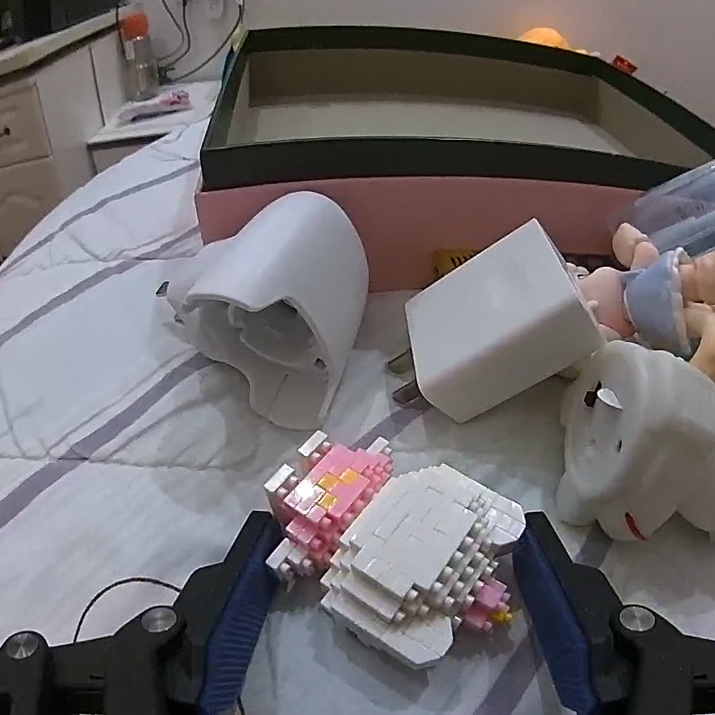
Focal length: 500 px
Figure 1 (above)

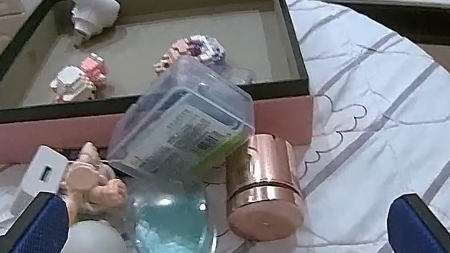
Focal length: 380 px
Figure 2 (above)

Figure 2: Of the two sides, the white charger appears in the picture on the left.
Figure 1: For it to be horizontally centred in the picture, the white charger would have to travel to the left.
